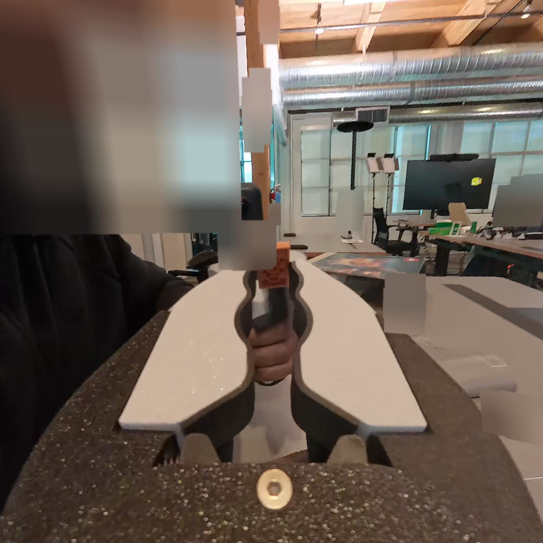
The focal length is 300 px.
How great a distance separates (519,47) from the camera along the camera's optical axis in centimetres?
389.6

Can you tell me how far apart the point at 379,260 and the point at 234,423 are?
716mm

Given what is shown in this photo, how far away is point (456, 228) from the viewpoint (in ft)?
11.128

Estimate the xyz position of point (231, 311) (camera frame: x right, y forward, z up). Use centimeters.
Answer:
(-1.3, 9.4, -1.3)

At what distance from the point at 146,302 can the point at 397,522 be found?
0.432 meters

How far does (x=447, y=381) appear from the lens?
72 mm

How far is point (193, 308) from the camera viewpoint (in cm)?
9.5

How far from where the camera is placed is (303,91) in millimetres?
4753

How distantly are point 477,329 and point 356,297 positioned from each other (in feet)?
1.690

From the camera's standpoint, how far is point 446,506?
4.6cm

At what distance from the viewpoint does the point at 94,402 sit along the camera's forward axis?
0.216 feet

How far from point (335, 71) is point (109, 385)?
513.8 cm

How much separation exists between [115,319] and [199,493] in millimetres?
360

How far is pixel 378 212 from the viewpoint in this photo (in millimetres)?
4321

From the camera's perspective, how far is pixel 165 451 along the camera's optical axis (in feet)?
0.192

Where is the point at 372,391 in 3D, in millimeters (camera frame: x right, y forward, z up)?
(24, 69, -29)

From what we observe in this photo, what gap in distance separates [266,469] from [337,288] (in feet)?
0.221

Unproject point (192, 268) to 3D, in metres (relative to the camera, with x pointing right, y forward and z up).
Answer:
(-0.182, 0.688, 0.005)
